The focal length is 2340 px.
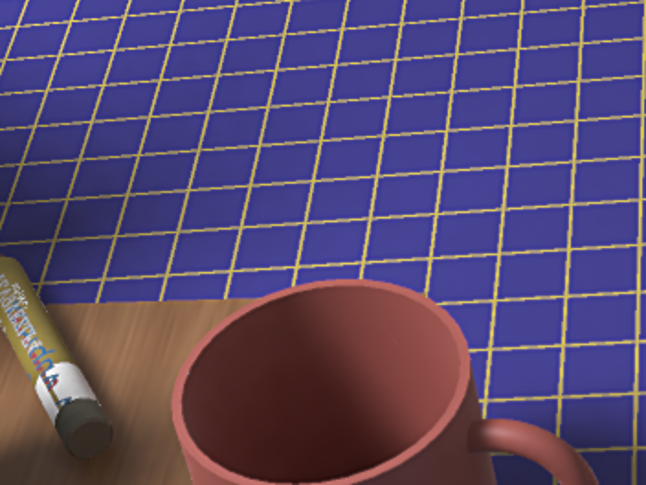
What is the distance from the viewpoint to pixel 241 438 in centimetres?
75.9

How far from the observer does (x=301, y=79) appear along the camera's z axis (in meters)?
0.98

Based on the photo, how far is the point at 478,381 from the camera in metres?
0.82

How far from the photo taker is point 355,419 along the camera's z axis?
778mm

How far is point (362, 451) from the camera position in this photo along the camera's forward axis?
78.7cm

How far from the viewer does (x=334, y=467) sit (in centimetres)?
79.0

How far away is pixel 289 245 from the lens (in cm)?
90.1

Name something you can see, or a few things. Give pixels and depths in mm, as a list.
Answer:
- mug [340,417]: 777 mm
- marker [44,355]: 850 mm
